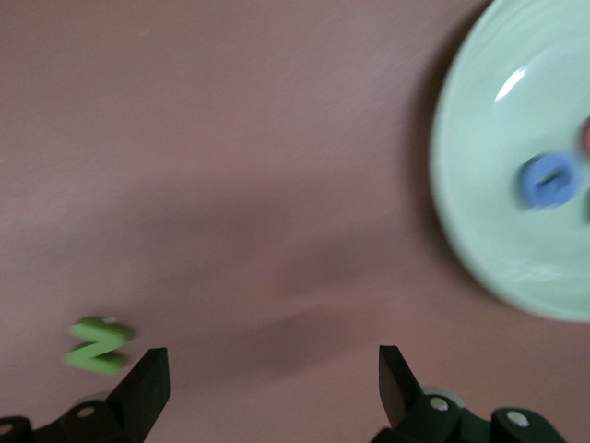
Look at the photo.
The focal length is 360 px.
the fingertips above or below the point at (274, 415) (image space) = above
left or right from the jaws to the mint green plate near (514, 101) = right
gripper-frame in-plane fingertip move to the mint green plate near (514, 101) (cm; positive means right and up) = 13.3, 12.3
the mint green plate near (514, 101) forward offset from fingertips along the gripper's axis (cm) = 4.8
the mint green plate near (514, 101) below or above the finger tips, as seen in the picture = above
